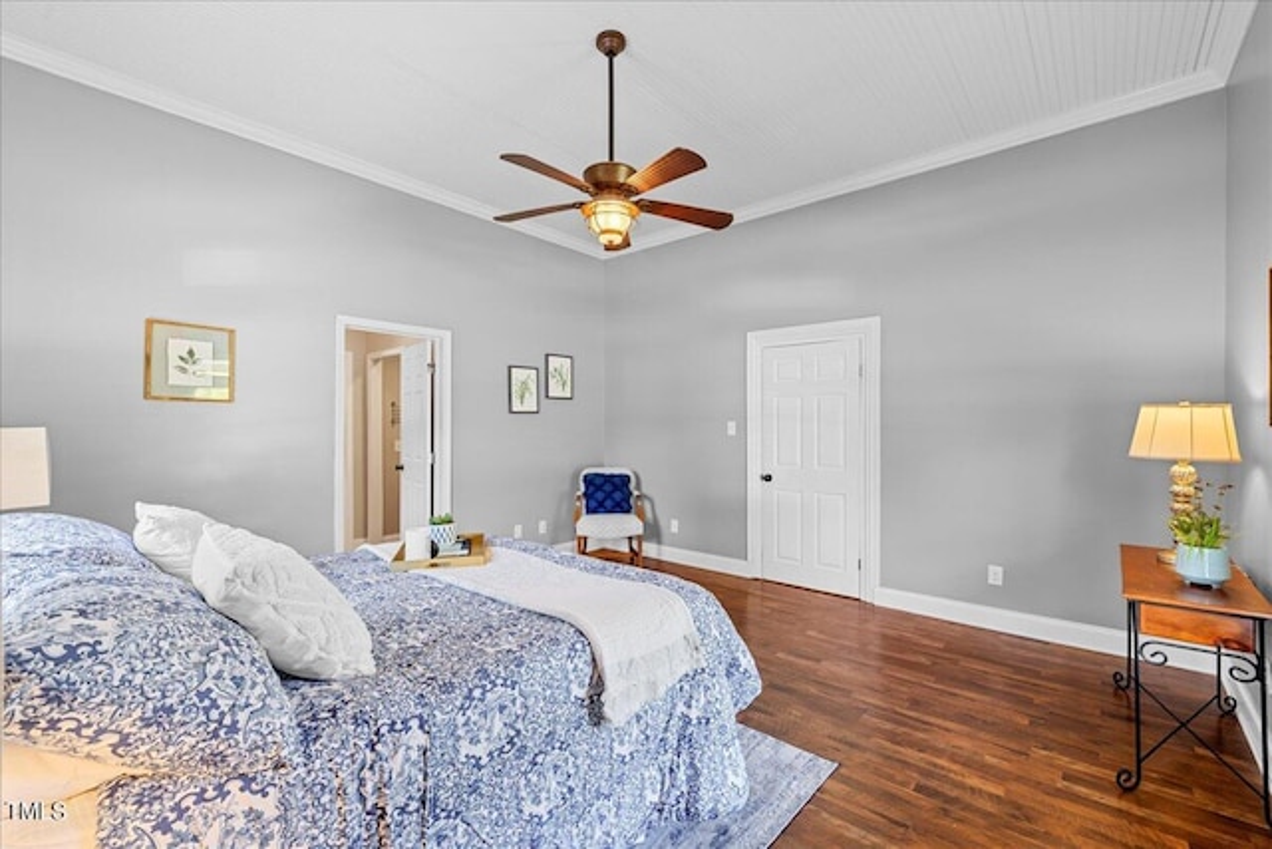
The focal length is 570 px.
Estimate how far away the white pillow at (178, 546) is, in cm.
186.2
